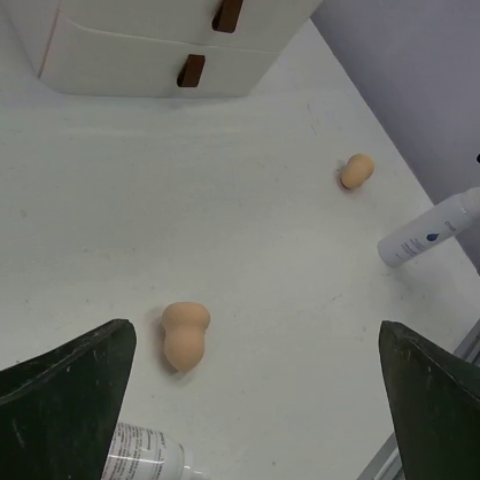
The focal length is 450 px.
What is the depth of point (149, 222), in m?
0.416
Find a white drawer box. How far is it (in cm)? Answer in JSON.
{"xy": [88, 46], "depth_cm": 38.0}
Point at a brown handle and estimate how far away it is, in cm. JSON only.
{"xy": [191, 74], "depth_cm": 46.5}
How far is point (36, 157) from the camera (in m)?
0.376
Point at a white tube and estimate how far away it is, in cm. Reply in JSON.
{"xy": [454, 215], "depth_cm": 52.5}
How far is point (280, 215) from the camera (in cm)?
52.4
